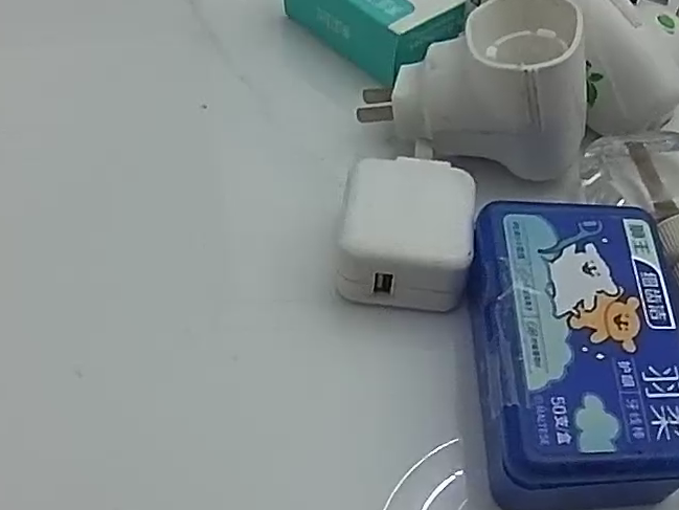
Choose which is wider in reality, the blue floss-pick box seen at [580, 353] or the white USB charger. The blue floss-pick box
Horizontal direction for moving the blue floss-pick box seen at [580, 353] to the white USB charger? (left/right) Left
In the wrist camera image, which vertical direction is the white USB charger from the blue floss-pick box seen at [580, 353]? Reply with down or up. Up
